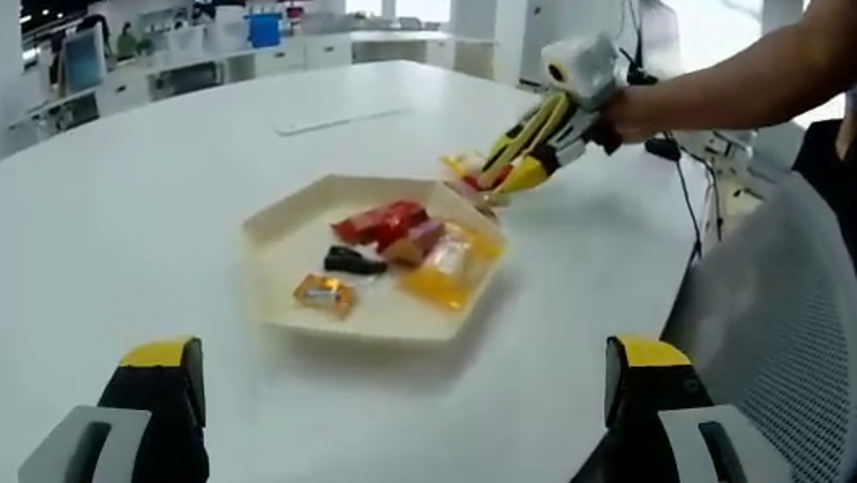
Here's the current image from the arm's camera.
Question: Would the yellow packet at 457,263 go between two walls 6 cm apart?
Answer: yes

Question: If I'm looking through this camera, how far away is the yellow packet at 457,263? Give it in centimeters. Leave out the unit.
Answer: 24.7

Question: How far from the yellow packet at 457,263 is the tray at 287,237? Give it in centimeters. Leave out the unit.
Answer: 15.5

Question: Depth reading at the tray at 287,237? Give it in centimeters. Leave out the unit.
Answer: 30.1

